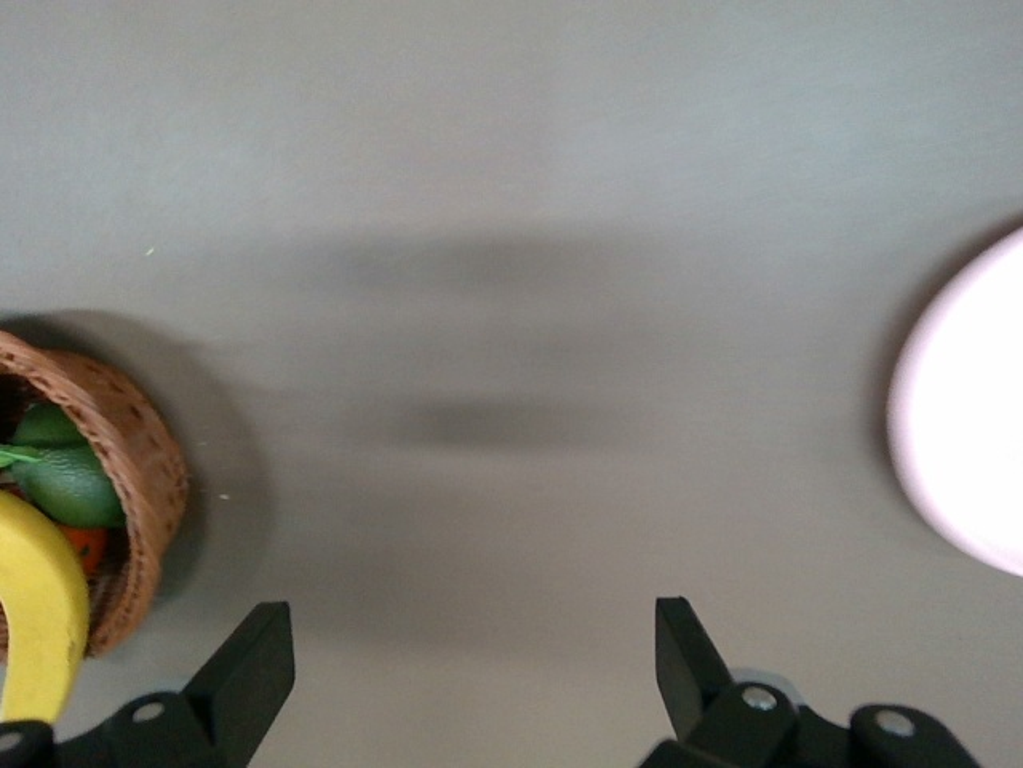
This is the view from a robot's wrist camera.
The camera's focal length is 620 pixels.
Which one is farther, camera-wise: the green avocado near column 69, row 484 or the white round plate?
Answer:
The green avocado
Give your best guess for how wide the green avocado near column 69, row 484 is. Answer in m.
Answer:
~0.044 metres
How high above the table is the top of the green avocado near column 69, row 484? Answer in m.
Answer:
~0.081 metres
